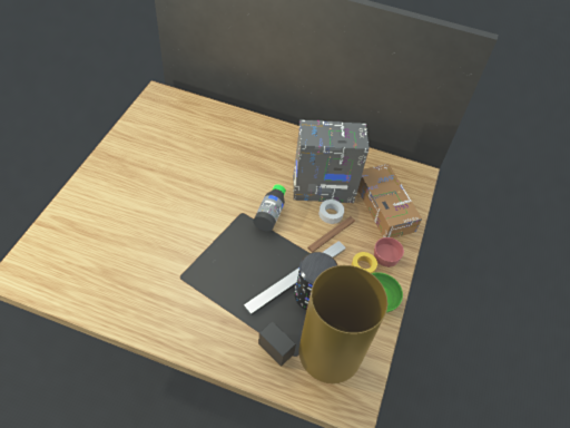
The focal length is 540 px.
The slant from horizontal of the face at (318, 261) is 0°.
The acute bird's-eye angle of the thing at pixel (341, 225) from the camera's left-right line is 42°.
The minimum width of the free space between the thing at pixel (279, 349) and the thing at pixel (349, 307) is 9 millimeters.
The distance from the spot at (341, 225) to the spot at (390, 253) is 123 millimeters.
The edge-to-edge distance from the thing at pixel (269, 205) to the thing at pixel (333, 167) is 18 millimeters.
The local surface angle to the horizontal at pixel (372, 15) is 90°.
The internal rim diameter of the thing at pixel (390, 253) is 59 millimeters.
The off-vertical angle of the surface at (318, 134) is 90°.
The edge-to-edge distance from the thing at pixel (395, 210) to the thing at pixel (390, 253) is 10 millimeters.
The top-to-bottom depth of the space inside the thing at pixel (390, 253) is 20 millimeters.
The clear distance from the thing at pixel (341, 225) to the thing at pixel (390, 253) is 78 millimeters.
